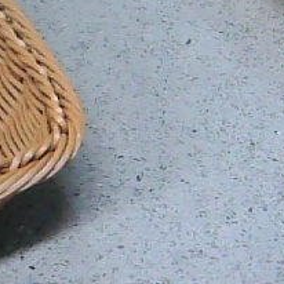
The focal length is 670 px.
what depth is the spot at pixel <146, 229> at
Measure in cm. 34.2
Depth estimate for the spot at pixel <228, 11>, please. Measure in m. 0.462
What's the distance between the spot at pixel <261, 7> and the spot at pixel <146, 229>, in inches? 7.9
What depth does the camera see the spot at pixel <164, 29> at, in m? 0.448
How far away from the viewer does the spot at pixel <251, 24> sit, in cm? 45.3
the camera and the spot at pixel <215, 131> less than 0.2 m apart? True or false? False
